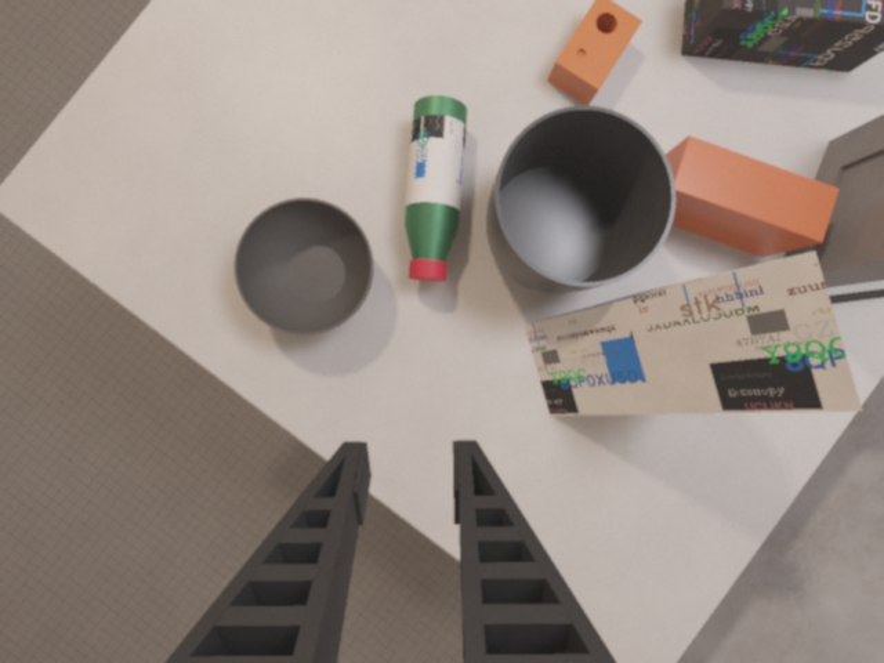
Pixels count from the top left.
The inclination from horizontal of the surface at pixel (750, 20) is 90 degrees.
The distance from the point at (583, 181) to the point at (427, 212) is 14.0 centimeters.
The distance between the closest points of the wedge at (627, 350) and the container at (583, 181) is 1.3 centimeters.
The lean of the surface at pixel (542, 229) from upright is 90 degrees.
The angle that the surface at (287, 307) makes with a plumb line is 46 degrees.
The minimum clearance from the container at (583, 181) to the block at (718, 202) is 1.5 centimeters.
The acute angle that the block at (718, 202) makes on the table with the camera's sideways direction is 19 degrees.
